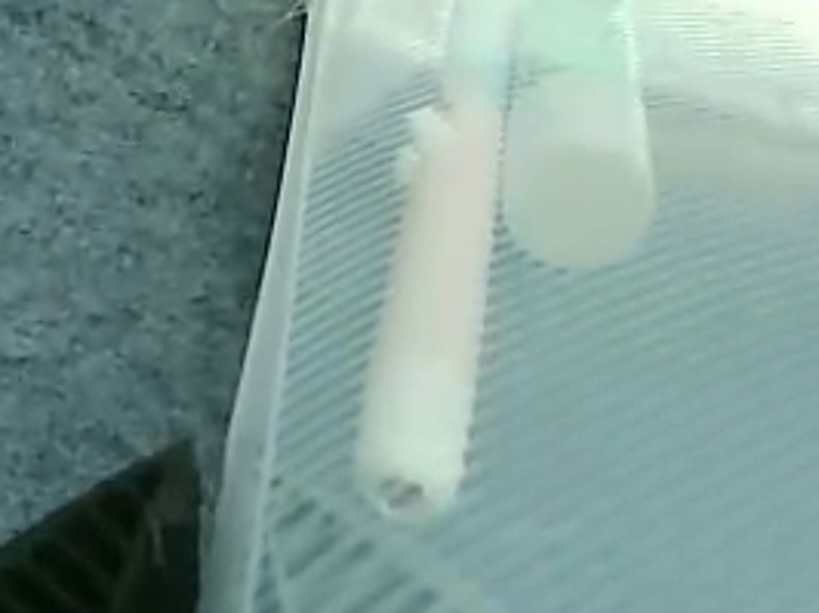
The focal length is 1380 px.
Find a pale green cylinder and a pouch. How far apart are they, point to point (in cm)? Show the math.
Pale green cylinder: at (580, 112), depth ≈ 18.6 cm
Pouch: at (734, 380), depth ≈ 18.0 cm
Offset across the image ≈ 4.0 cm
Depth offset = 18.6 - 18.0 = 0.6 cm
Distance = √(offset across the image² + depth offset²) = √(4.0² + 0.6²) = 4.0 cm
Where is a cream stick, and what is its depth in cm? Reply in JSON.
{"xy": [432, 318], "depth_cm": 16.8}
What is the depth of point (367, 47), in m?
0.20
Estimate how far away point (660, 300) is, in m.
0.18
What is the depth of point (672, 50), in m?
0.19
